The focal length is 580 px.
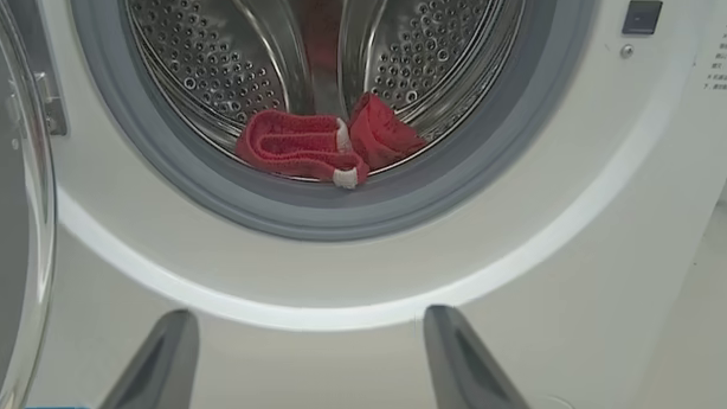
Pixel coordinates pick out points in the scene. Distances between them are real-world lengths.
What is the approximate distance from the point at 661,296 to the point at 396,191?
22.4 cm

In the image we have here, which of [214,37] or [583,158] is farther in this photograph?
[214,37]

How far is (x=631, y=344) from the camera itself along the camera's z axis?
0.490 meters

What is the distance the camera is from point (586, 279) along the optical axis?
1.471 feet

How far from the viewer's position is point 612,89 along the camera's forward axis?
15.43 inches

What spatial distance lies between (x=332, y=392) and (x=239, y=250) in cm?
15.0

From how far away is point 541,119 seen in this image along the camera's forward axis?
39.4 centimetres

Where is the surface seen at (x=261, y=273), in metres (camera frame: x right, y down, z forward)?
(-0.077, 0.053, 0.431)

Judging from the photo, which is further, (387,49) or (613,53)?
(387,49)

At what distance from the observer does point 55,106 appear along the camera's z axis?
0.345 m

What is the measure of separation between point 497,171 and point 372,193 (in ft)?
0.289

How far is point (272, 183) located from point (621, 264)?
0.262 meters

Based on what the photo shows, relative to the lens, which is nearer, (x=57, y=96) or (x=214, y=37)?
(x=57, y=96)

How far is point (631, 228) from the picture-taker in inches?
16.89

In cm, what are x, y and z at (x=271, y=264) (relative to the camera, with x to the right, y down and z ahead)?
(-6.9, 4.7, 43.0)

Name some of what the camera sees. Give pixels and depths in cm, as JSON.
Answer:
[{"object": "washing machine", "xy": [680, 198], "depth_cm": 42.3}]

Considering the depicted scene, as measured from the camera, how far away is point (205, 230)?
0.410 meters

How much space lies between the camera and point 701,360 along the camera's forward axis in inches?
29.91
